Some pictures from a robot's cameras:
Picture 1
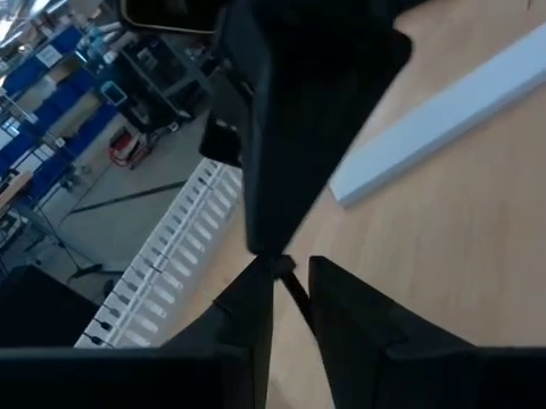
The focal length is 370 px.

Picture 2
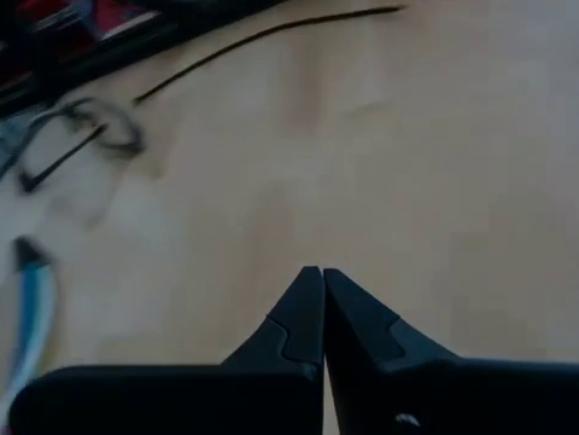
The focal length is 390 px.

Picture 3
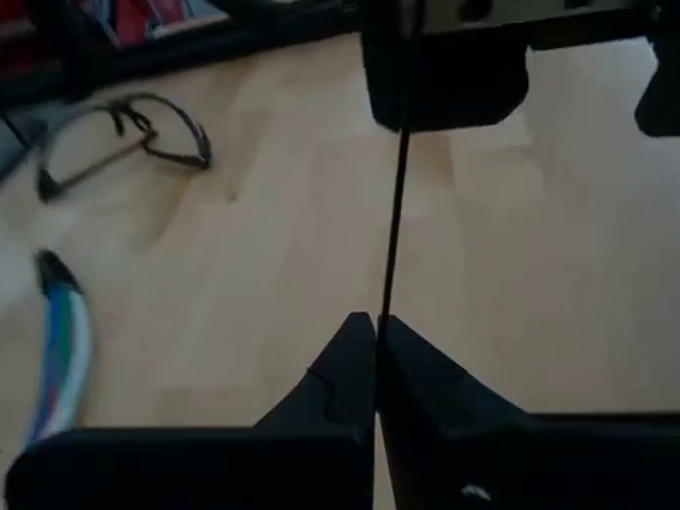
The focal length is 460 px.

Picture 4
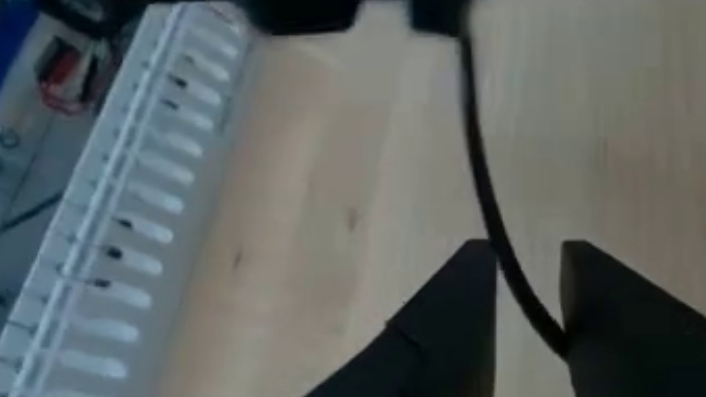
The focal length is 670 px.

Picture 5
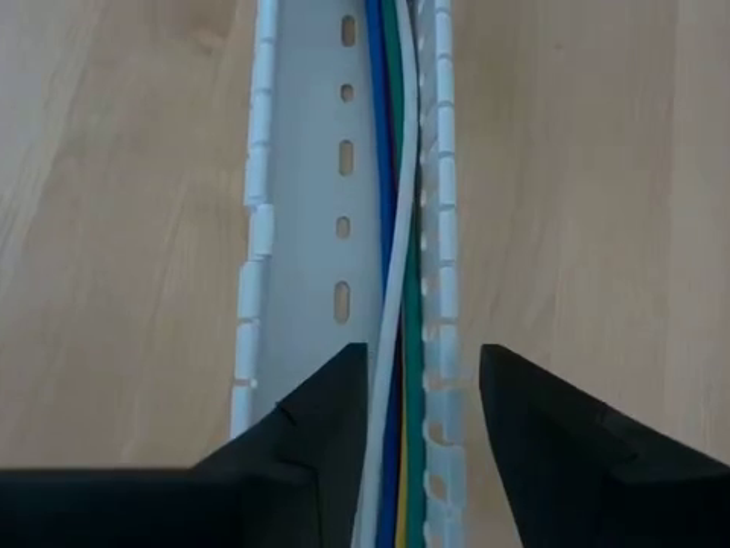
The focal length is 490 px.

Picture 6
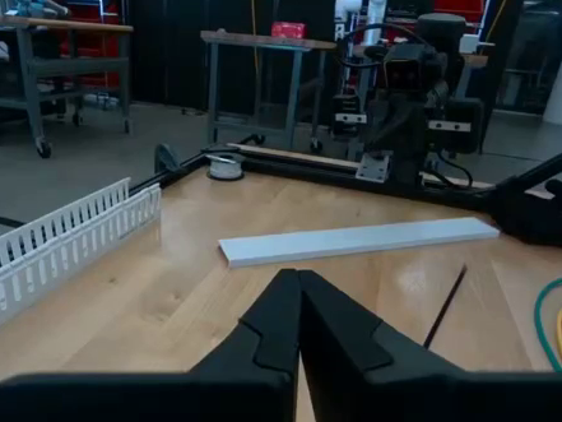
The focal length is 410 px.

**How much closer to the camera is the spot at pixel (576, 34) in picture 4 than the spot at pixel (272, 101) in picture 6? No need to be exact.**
12ft

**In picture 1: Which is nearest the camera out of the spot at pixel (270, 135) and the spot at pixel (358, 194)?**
the spot at pixel (270, 135)

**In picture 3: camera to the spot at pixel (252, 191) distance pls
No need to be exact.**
1ft

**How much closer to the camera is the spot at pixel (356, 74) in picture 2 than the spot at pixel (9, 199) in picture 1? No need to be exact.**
5ft

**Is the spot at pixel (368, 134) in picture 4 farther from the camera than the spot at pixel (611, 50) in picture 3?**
no

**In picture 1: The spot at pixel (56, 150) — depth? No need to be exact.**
12ft

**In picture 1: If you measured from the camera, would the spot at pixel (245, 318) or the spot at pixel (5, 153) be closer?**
the spot at pixel (245, 318)

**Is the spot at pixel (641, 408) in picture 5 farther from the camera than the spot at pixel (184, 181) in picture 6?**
no

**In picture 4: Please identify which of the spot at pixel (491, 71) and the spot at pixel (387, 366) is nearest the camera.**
the spot at pixel (387, 366)

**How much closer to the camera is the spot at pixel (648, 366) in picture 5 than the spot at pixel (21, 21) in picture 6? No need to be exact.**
9ft

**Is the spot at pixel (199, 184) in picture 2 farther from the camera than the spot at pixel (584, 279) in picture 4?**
yes

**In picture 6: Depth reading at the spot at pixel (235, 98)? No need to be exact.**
13ft

